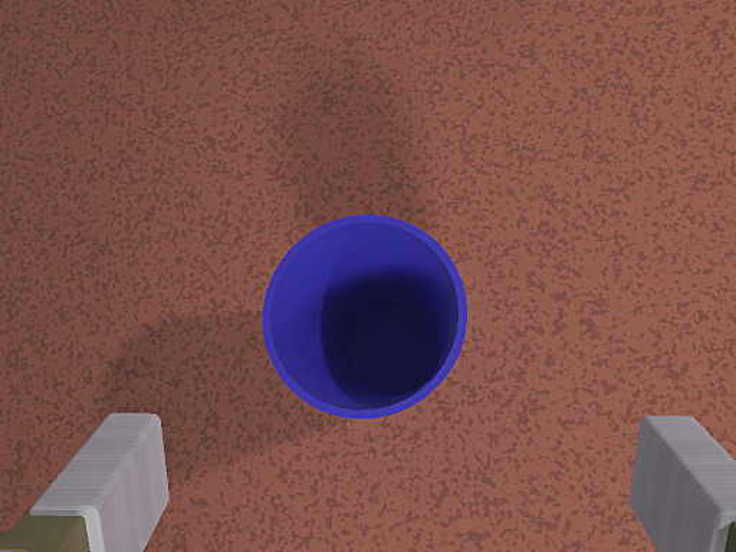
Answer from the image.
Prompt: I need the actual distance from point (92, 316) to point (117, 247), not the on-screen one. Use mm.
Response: 42

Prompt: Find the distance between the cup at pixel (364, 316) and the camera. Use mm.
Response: 319

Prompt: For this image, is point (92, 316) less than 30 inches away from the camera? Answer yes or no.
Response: yes

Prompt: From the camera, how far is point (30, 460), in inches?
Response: 13.2

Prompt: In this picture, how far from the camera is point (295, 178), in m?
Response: 0.353

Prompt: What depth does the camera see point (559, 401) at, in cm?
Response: 30.1

